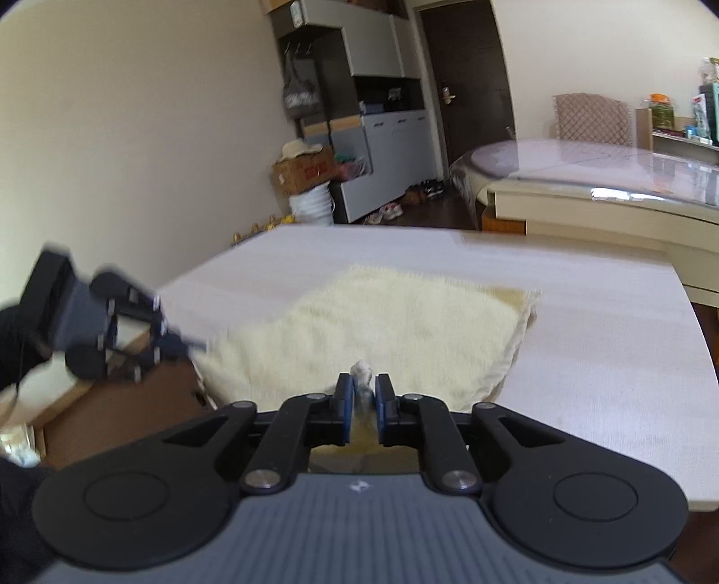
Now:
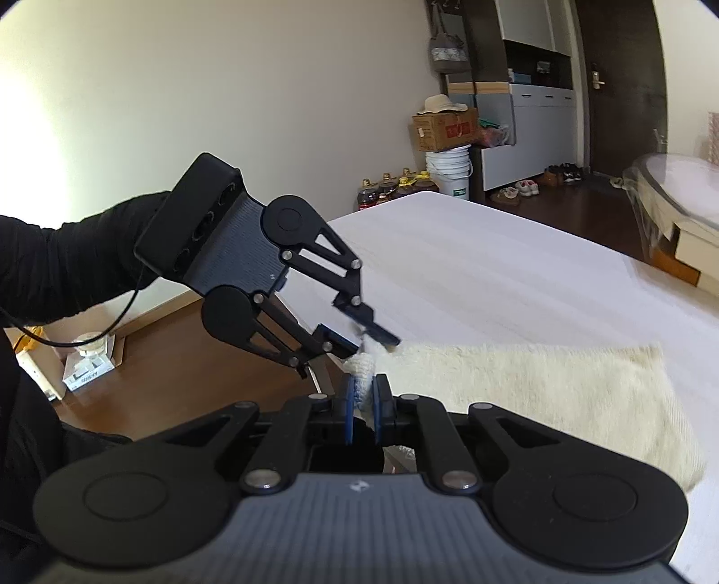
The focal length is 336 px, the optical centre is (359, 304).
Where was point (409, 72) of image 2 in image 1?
[265, 122]
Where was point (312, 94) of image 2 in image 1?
[178, 158]
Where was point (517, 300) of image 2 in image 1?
[359, 278]
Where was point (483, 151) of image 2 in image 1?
[343, 185]
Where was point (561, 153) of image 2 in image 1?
[420, 171]
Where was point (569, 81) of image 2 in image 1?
[421, 101]
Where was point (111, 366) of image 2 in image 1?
[37, 459]
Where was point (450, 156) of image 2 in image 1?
[312, 196]
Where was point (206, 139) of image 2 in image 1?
[87, 215]
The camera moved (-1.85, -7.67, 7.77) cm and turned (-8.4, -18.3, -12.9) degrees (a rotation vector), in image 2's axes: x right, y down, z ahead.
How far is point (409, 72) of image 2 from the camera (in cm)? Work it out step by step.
In image 1: (265, 122)
Lens distortion: too large to triangulate
Depth by eye ≈ 177.8 cm
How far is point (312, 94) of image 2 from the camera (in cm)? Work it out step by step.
In image 1: (178, 158)
Lens distortion: too large to triangulate
Depth by eye ≈ 158.3 cm
